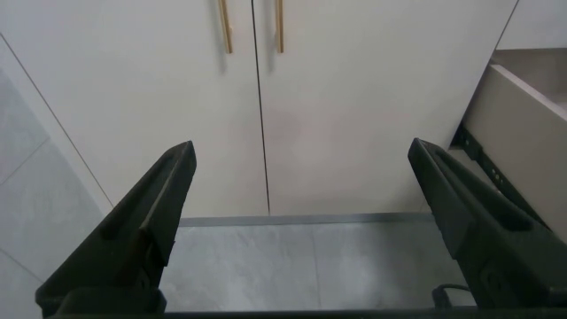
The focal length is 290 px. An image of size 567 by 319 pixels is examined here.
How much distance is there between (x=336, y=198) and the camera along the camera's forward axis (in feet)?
2.476

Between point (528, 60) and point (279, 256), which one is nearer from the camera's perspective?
point (528, 60)

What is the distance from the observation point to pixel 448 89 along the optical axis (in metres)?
0.552

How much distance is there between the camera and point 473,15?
46.0 centimetres

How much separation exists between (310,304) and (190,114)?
0.552m

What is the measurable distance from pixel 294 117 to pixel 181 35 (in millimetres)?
250

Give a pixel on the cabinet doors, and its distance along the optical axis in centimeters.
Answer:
(355, 105), 56.9 centimeters

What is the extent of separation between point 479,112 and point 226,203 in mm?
607

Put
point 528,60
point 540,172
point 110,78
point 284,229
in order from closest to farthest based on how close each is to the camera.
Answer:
1. point 540,172
2. point 110,78
3. point 528,60
4. point 284,229

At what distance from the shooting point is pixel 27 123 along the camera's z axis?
52.9 centimetres

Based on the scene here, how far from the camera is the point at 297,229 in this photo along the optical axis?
898 mm

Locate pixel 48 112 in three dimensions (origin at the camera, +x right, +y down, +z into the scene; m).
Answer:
(-0.447, -0.096, 0.543)

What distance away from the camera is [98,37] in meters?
0.458

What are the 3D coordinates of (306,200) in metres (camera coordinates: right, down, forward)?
(0.063, 0.098, 0.761)

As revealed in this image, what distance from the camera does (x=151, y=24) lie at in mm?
448

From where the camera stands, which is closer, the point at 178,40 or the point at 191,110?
the point at 178,40

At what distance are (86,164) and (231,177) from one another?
1.047 feet

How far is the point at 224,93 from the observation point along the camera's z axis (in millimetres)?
537
